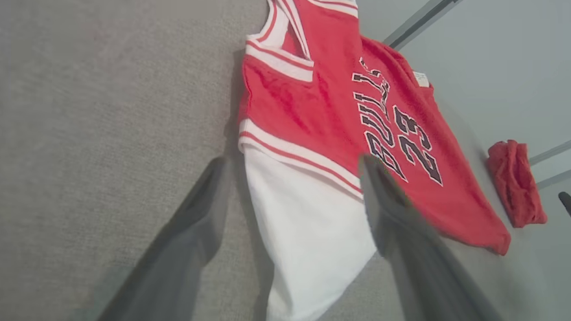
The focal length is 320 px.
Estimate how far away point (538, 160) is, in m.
1.361
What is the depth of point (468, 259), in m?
0.348
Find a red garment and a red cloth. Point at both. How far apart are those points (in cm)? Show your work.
Red garment: pixel (337, 103), depth ≈ 29.6 cm
Red cloth: pixel (510, 168), depth ≈ 53.4 cm
Gap in the image plane ≈ 33.2 cm
Depth gap = 53.4 - 29.6 = 23.8 cm
Total distance = sqrt(gap in the image plane^2 + depth gap^2) = sqrt(33.2^2 + 23.8^2) = 40.8 cm
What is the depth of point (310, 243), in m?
0.192
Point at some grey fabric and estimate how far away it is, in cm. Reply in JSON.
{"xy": [75, 0], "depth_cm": 17.8}
